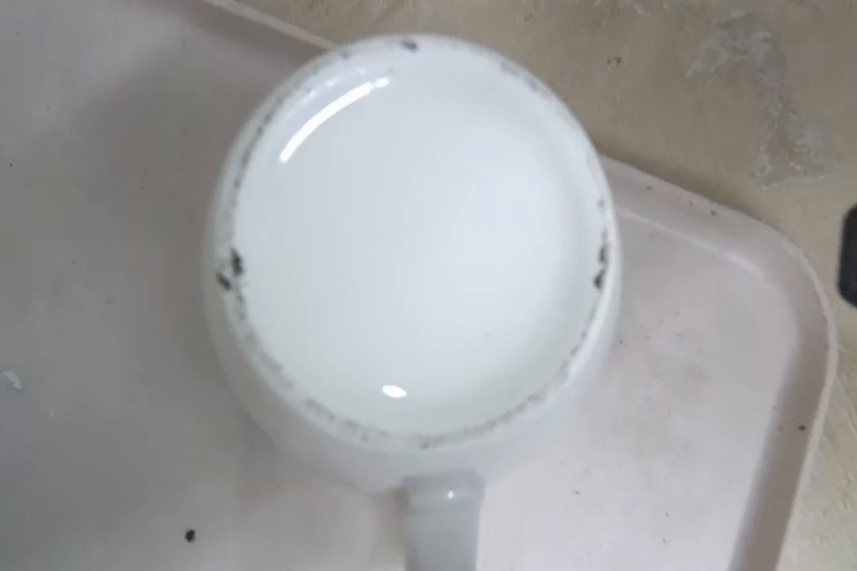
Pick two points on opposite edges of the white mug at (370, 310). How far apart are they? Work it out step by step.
True size ≈ 5.2 cm
Opposite edges: (209, 233), (571, 406)
Apparent size = √((571 − 209)² + (406 − 233)²) = 401 px
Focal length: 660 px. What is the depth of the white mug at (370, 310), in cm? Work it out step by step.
Distance = focal length × true size ÷ apparent size = 660 × 5.2 ÷ 401 = 8.6 cm
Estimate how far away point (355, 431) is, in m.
0.086
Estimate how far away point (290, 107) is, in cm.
8.7
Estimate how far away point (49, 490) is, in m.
0.175
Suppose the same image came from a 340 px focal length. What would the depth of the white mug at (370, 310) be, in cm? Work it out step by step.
Distance = focal length × true size ÷ apparent size = 340 × 5.2 ÷ 401 = 4.4 cm
